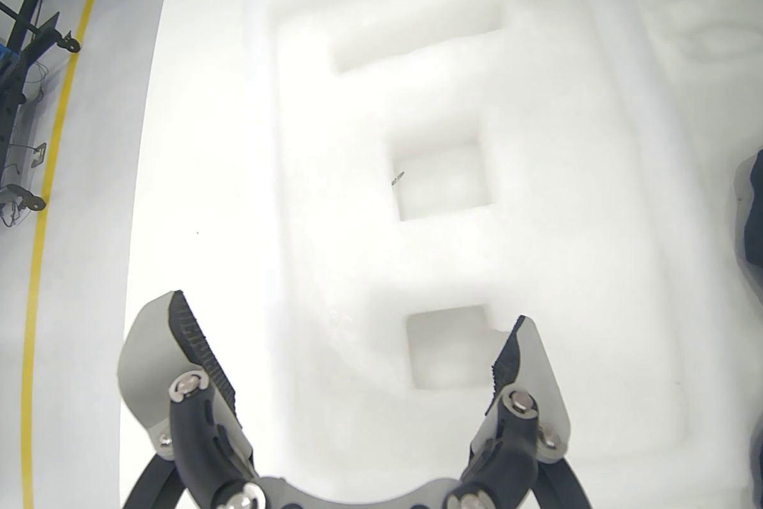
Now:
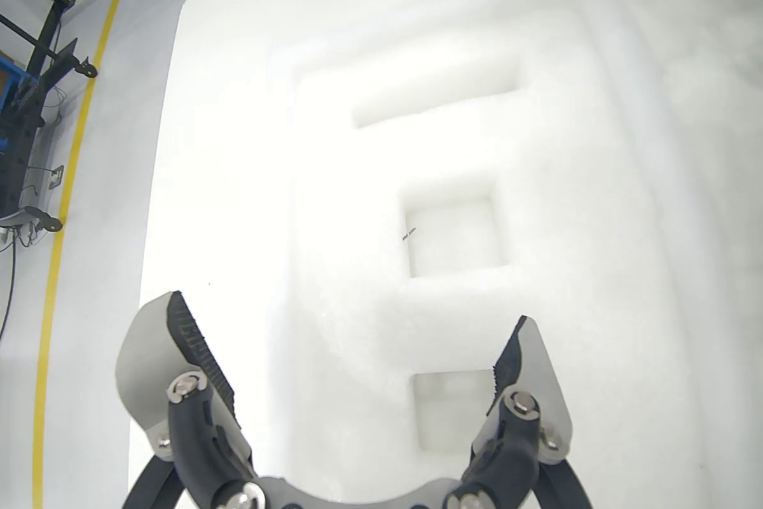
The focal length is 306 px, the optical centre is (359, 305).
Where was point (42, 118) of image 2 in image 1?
[24, 94]
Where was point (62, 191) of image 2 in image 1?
[45, 170]
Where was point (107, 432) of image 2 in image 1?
[97, 412]
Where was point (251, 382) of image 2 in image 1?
[245, 326]
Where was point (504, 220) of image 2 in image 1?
[487, 160]
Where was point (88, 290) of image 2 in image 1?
[73, 270]
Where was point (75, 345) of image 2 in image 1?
[62, 326]
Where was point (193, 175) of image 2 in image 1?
[185, 130]
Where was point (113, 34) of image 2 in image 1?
[97, 7]
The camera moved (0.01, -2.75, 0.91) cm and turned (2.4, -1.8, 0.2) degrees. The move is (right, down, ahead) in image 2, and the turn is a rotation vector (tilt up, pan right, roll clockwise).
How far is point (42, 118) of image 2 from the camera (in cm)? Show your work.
In image 1: (24, 94)
Lens distortion: too large to triangulate
Depth by eye ≈ 179.1 cm
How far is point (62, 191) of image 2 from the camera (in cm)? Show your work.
In image 1: (45, 170)
Lens distortion: too large to triangulate
Depth by eye ≈ 149.9 cm
